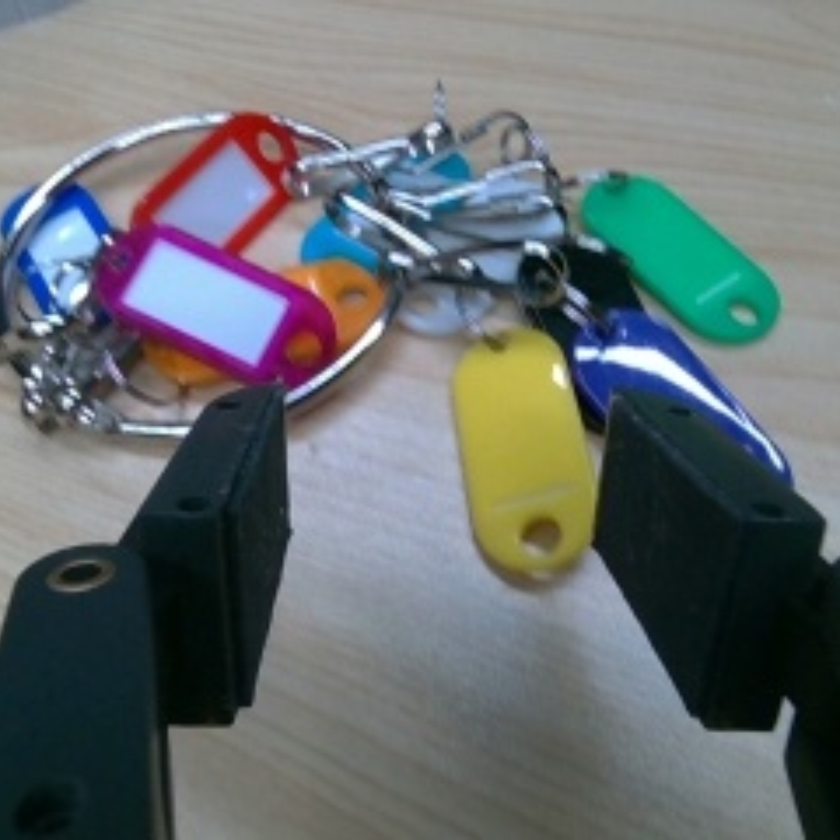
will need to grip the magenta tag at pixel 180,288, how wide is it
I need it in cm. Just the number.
2.0
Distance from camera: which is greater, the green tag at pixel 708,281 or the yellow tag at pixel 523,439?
green tag
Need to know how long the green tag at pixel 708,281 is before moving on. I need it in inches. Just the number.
1.8
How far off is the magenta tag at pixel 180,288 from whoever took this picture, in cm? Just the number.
14.5
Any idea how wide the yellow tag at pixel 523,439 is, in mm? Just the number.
21
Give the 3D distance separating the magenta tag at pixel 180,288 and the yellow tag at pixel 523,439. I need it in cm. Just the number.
7.0
